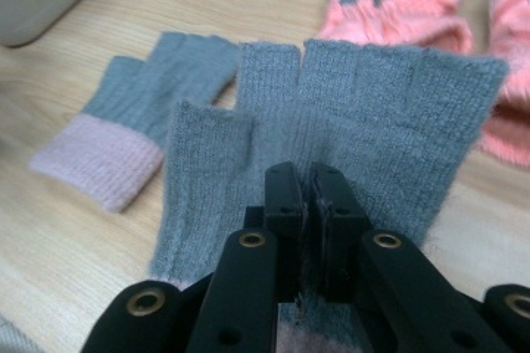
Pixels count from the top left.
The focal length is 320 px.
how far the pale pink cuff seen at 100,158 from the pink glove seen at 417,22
About 20.9 cm, straight-line.
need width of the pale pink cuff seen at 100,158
Something like 5.3 cm.
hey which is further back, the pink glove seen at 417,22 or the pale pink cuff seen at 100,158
the pale pink cuff
